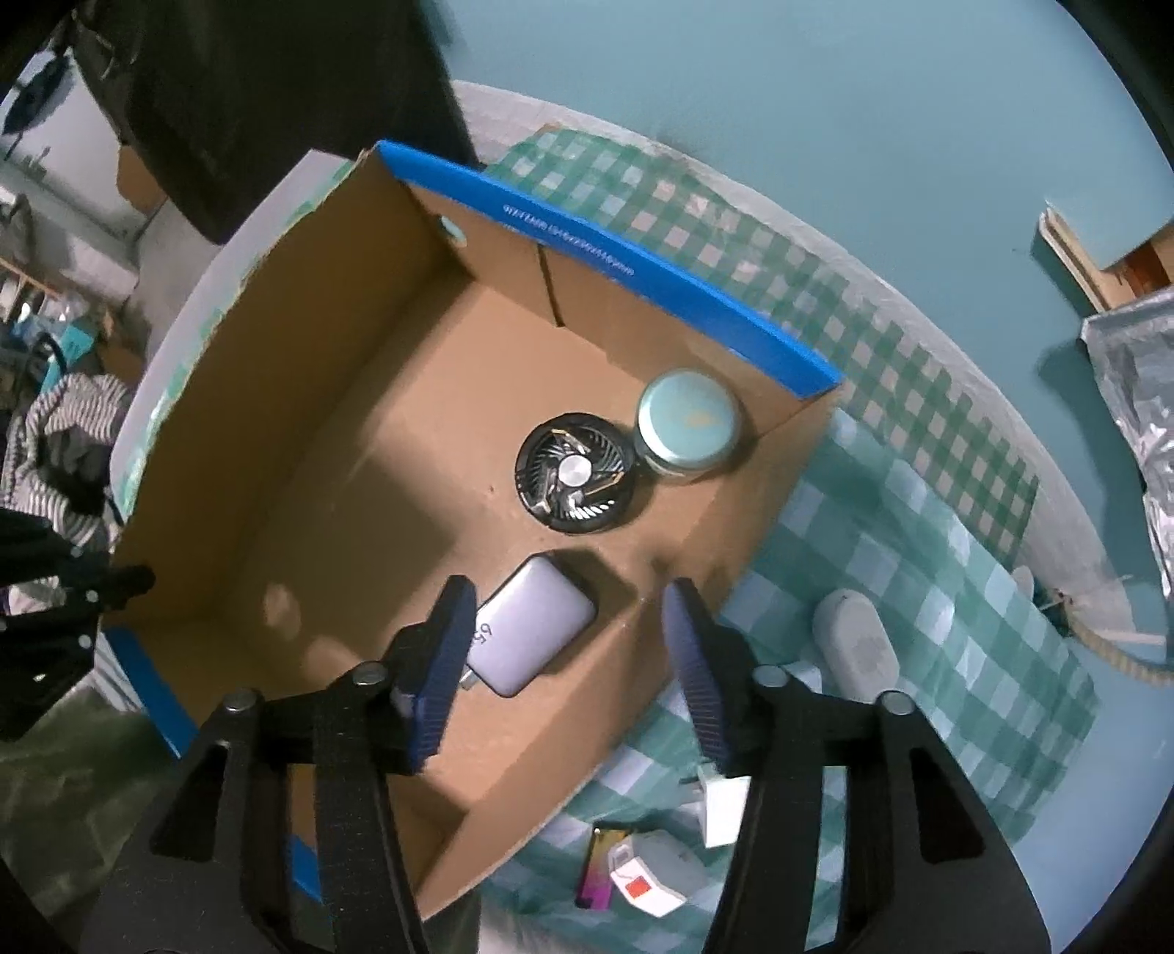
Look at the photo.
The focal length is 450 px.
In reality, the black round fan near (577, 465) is 5.7 centimetres wide.
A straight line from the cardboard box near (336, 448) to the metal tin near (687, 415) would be 20.7 centimetres long.
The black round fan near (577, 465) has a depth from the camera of 21.3 centimetres.
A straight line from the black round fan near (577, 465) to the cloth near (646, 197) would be 62.7 centimetres long.
